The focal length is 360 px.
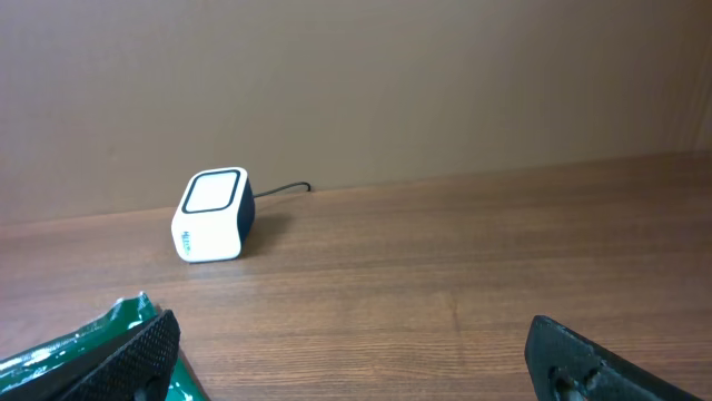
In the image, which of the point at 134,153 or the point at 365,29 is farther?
the point at 134,153

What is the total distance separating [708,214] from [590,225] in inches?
5.25

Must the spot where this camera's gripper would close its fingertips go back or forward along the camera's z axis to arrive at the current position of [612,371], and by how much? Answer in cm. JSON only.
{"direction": "back", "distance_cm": 3.0}

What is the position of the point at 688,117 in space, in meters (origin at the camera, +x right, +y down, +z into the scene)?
(0.522, -0.127, 0.557)

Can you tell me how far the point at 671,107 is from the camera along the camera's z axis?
55.1 cm

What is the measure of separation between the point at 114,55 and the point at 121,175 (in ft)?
0.68

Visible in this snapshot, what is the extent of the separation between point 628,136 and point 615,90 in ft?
0.27

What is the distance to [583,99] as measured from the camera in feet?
1.81

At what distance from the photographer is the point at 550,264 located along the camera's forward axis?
38.1 centimetres

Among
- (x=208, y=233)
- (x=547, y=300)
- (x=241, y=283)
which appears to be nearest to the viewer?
(x=547, y=300)

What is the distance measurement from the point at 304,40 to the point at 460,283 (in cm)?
40.1

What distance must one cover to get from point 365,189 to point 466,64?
25.0 centimetres

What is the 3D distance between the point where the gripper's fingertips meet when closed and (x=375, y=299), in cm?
28.4

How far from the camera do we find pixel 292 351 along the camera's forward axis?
0.32 m

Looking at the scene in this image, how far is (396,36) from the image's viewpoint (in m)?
0.52

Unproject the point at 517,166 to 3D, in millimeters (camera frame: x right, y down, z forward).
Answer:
(278, -55, 605)

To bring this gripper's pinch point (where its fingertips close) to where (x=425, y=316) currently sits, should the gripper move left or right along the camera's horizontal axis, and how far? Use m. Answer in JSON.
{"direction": "right", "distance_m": 0.069}

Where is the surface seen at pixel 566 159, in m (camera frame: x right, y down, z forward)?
(0.356, -0.065, 0.596)

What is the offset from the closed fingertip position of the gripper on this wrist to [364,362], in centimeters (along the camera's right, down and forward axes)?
(1.0, 10.2, 20.8)

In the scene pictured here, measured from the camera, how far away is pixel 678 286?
32.9 cm

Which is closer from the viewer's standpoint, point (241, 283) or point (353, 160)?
point (241, 283)

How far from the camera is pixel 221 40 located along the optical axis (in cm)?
53.5

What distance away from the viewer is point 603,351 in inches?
2.80

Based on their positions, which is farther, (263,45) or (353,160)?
(353,160)

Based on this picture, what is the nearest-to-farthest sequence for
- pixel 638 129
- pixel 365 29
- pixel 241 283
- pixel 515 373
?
pixel 515 373, pixel 241 283, pixel 365 29, pixel 638 129

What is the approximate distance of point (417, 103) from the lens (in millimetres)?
565

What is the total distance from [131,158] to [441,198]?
0.53 meters
